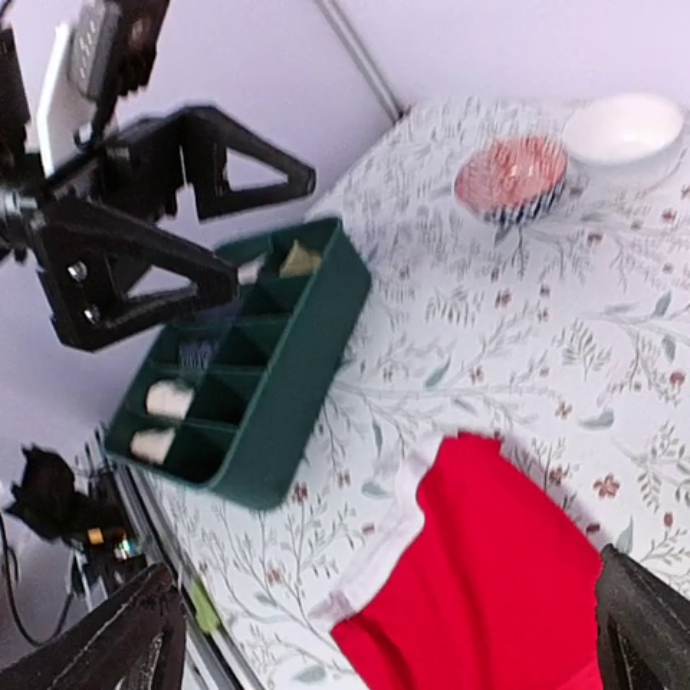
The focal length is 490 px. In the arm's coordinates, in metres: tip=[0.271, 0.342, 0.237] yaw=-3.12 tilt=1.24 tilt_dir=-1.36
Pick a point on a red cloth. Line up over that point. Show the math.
Red cloth: at (486, 604)
Spot straight below the gripper: (568, 651)
Offset right in the image: about -0.049 m
Offset up in the image: about 0.041 m
Image right, in the arm's axes = (cos(yaw), sin(yaw)) = (cos(-3.12), sin(-3.12)) = (-1.000, -0.022)
Image up, in the arm's axes = (-sin(yaw), cos(yaw)) = (0.022, -1.000)
Move = offset right * image right + offset up * image up = -0.049 * (-1.000, -0.022) + 0.041 * (0.022, -1.000) = (0.050, -0.040) m
New position = tip + move = (0.271, 0.342) + (0.050, -0.040) = (0.321, 0.302) m
Distance to move = sqrt(0.050^2 + (-0.040)^2) = 0.064 m
Lined up already (within 0.02 m)? 0.064 >= 0.02, so no
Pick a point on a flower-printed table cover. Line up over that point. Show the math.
Flower-printed table cover: at (643, 338)
Spot straight below the gripper: (568, 651)
Offset right in the image: about 0.102 m
Offset up in the image: about 0.203 m
Image right, in the arm's axes = (cos(yaw), sin(yaw)) = (cos(-3.12), sin(-3.12)) = (-1.000, -0.022)
Image up, in the arm's axes = (-sin(yaw), cos(yaw)) = (0.022, -1.000)
Move = offset right * image right + offset up * image up = 0.102 * (-1.000, -0.022) + 0.203 * (0.022, -1.000) = (-0.098, -0.205) m
New position = tip + move = (0.271, 0.342) + (-0.098, -0.205) = (0.173, 0.137) m
Distance to move = sqrt((-0.098)^2 + (-0.205)^2) = 0.227 m
Lined up already (within 0.02 m)? 0.227 >= 0.02, so no
